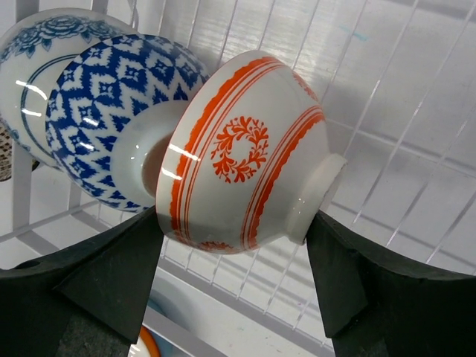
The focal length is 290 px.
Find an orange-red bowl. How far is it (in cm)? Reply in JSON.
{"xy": [238, 155], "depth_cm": 11.6}
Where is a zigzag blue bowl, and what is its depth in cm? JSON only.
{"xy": [112, 96], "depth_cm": 14.2}
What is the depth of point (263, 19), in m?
0.231
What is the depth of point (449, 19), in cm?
19.0
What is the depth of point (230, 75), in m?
0.118
